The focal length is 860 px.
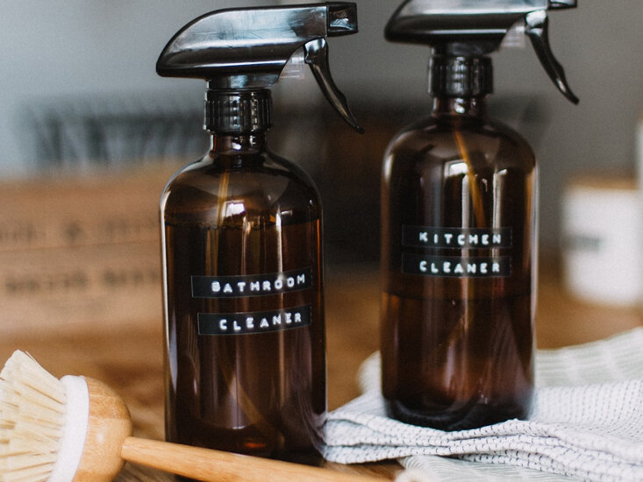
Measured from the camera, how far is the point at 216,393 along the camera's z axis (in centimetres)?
40

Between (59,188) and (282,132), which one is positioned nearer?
(59,188)

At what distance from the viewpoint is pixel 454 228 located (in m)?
0.43

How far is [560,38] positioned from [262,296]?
0.65 m

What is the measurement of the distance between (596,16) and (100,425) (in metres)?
0.74

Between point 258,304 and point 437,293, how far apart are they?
10cm

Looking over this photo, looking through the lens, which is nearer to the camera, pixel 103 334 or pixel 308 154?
pixel 103 334

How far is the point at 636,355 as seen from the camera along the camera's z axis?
58 centimetres

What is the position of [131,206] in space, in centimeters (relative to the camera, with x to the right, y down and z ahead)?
(-17, -3, 75)

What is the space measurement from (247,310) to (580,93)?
65cm

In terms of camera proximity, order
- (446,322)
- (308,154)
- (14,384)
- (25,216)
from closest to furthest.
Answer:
1. (14,384)
2. (446,322)
3. (25,216)
4. (308,154)

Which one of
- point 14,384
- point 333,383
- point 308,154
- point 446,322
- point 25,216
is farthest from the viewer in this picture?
point 308,154

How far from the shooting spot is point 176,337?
409 millimetres

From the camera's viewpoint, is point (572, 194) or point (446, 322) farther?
point (572, 194)

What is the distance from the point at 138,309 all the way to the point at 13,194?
144 mm

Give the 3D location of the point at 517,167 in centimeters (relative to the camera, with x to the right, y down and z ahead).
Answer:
(10, -4, 44)

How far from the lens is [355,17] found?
1.32 feet

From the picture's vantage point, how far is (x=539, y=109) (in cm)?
86

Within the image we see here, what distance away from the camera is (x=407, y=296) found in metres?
0.46

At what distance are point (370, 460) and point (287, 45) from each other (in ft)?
0.69

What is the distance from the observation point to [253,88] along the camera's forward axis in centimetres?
39

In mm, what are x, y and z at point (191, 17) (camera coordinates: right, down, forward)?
(-147, -253, 971)

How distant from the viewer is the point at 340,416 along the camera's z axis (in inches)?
18.1
